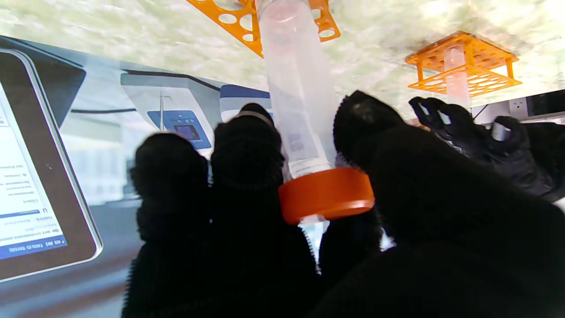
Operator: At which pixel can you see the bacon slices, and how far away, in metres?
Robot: I can't find the bacon slices in this picture.
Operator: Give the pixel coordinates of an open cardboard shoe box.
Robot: No open cardboard shoe box in view, so I can't say.
Operator: If you stretched a string from the spot at (344, 77) straight to the spot at (133, 214), how long would it be? Roughly is fine.
Robot: Roughly 0.52 meters.
